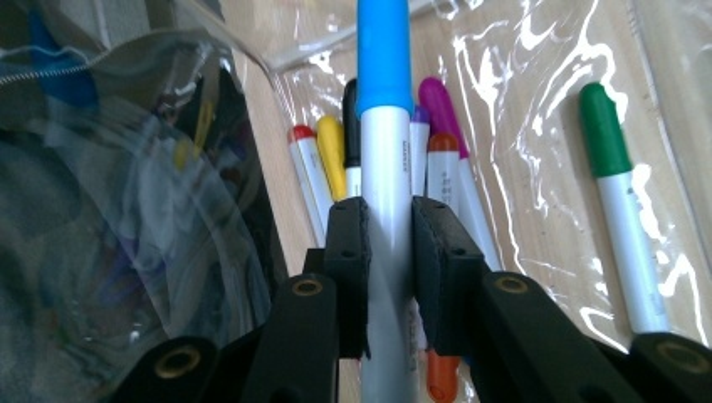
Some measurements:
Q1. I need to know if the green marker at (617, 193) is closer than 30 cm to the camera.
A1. Yes.

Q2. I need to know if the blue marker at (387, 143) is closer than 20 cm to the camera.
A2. Yes.

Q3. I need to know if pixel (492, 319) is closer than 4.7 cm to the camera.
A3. No.

